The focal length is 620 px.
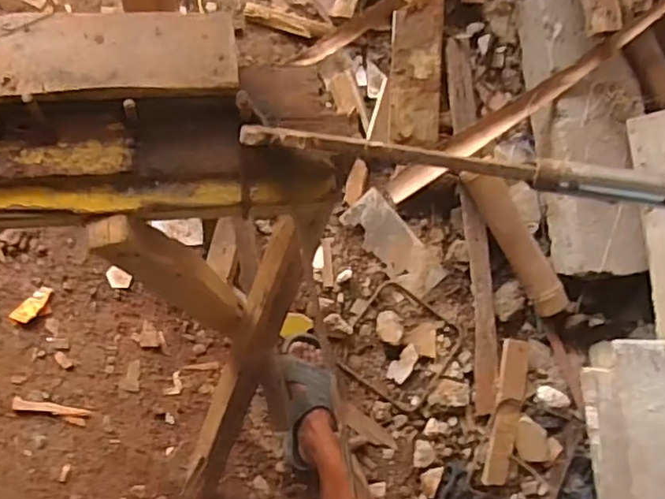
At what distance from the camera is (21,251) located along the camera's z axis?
46.18 inches

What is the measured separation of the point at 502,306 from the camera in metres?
1.35

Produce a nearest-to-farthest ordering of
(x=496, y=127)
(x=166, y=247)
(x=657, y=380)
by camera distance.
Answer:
1. (x=166, y=247)
2. (x=657, y=380)
3. (x=496, y=127)

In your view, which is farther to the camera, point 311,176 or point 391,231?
point 391,231

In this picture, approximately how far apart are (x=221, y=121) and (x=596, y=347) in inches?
46.74

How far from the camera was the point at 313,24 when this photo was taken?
4.364 ft

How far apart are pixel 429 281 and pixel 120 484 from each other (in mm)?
755

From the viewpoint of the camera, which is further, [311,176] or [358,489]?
[358,489]

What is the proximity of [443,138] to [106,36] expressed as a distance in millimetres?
971

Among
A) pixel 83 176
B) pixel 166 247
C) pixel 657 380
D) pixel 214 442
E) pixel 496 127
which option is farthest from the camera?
pixel 496 127

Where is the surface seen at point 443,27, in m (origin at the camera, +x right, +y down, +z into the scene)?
(0.226, -0.461, 1.351)

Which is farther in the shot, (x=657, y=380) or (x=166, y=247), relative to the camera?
(x=657, y=380)

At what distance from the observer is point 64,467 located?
1141 millimetres

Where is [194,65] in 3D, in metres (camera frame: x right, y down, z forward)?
(-0.103, -0.135, 0.458)

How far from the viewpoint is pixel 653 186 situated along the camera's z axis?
491 millimetres

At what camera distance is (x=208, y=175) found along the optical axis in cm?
47.8

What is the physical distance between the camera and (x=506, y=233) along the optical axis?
1.29 metres

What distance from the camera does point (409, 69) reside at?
52.12 inches

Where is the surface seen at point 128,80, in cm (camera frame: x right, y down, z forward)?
(-15.0, -12.3, 45.0)

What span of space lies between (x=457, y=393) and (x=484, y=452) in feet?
0.43

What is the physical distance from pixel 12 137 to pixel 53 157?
0.109ft

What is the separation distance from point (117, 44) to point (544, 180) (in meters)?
0.33

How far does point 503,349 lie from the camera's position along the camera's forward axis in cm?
131.8
